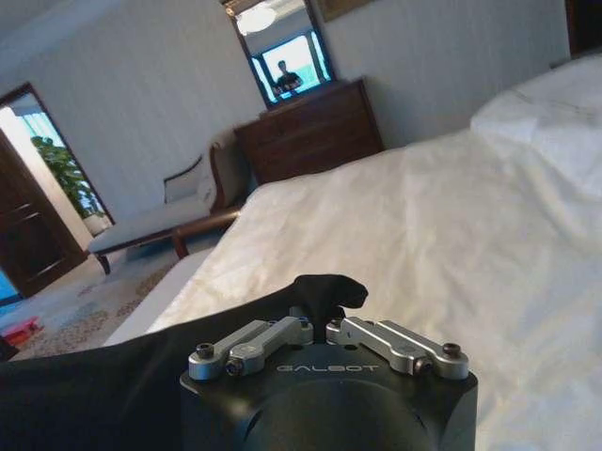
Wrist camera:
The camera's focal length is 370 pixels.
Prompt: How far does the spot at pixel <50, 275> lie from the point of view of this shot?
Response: Depth: 4.37 metres.

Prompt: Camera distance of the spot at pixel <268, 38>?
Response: About 3.21 metres from the camera.

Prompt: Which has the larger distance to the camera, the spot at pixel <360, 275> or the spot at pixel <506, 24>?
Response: The farther one is the spot at pixel <506, 24>.

